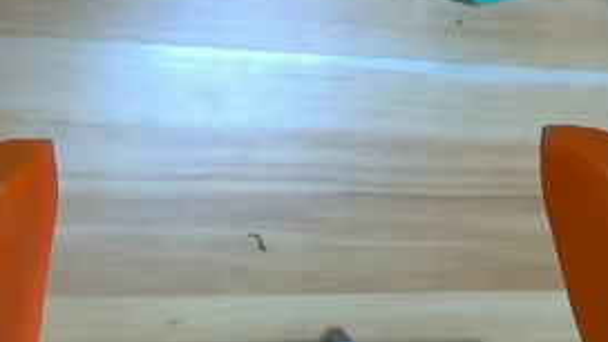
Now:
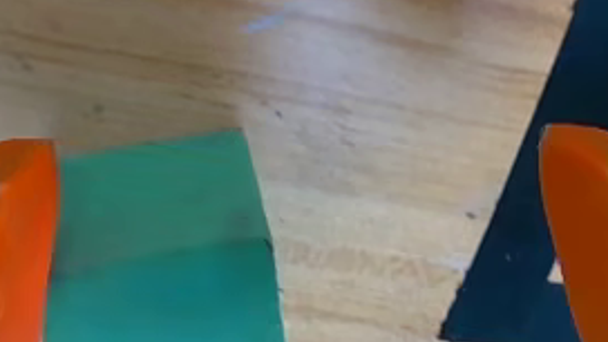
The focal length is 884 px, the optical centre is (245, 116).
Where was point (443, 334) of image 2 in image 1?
out of view
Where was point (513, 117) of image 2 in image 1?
out of view
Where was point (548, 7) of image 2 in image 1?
out of view
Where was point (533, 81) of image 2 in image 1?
out of view
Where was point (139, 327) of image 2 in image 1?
out of view
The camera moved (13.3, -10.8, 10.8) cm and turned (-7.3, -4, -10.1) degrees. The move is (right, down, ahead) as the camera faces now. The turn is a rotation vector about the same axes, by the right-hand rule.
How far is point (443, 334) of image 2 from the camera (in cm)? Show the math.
Match in image 1: out of view, so can't triangulate
Depth by eye ≈ 20.6 cm
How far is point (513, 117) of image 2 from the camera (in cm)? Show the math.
Match in image 1: out of view, so can't triangulate
Depth by eye ≈ 18.4 cm
